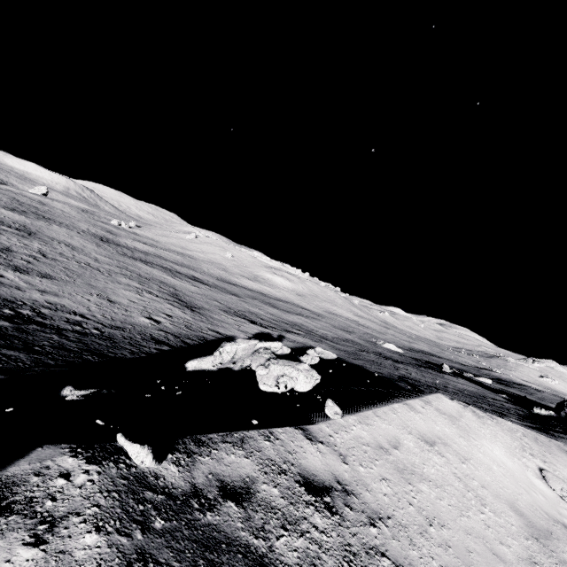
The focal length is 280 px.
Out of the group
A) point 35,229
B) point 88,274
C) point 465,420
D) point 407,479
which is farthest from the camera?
point 35,229

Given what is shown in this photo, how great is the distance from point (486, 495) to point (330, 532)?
15.6 ft

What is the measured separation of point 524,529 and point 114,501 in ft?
24.6

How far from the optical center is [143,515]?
2.54 metres

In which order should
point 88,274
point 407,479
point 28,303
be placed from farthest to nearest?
point 88,274 > point 28,303 > point 407,479

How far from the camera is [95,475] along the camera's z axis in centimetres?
264

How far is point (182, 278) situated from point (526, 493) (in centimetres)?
5200

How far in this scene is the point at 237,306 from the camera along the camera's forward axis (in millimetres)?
45812

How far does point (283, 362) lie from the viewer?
23.6 feet

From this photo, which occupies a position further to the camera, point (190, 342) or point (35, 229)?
point (35, 229)

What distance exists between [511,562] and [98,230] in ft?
299

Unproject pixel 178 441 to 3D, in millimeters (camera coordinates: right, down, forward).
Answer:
(-1293, 1948, 3492)

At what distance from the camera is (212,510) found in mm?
2965

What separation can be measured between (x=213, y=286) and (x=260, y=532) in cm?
5635

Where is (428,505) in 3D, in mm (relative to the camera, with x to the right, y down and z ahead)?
(2487, 3810, 4867)

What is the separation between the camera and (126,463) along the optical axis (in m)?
2.93

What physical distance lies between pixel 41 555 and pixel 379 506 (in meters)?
4.20

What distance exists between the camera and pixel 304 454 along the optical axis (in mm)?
4488

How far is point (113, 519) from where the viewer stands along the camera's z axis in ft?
7.75

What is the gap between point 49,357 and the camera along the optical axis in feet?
39.3

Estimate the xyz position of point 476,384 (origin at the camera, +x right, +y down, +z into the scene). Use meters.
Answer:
(29.89, 15.73, 43.97)

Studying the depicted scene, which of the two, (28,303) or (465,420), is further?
(28,303)

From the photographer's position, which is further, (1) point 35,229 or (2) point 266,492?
(1) point 35,229
